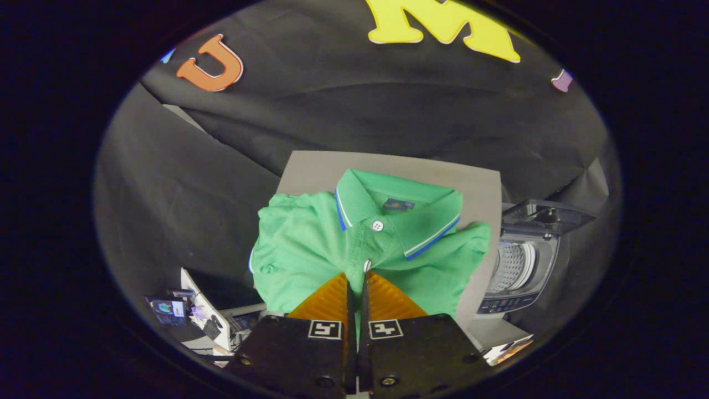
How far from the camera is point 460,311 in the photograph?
0.161 meters

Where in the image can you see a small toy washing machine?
[520,272]

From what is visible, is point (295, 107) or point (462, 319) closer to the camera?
point (462, 319)

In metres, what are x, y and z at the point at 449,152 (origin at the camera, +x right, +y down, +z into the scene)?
(0.464, -0.295, 0.806)

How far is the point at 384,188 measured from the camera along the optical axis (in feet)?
0.667

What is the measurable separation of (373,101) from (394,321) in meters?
0.610

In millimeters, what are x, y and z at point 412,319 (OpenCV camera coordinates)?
(25, 62, 62)

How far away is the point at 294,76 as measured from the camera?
14.43 inches

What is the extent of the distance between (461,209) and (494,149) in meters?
0.766

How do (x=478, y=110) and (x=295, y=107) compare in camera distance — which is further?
(x=295, y=107)

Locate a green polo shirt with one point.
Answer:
(311, 243)

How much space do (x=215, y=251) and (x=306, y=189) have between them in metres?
0.844

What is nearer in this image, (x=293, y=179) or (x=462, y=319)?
(x=462, y=319)

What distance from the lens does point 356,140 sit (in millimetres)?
782

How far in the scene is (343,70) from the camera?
351mm

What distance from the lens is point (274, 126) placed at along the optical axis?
64.0 cm

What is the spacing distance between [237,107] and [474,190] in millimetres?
808

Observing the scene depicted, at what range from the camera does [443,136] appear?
65.9 centimetres

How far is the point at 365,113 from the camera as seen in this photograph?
56.1 centimetres
